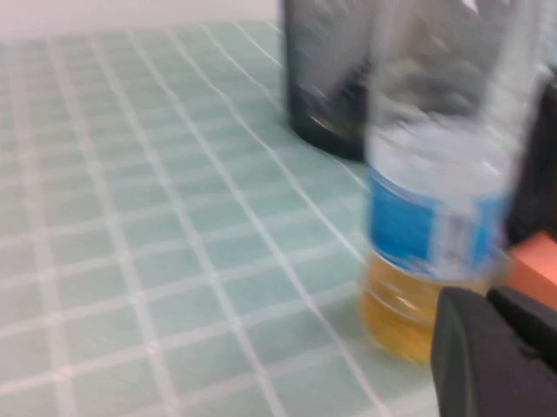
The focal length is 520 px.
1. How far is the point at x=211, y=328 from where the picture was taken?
about 29.5 centimeters
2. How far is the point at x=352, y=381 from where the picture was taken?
about 26.8 centimeters
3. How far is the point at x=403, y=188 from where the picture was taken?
about 22.4 centimeters
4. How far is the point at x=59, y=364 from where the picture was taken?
about 27.5 centimeters
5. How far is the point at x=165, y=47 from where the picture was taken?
about 63.5 centimeters
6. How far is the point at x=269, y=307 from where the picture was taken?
about 30.8 centimeters
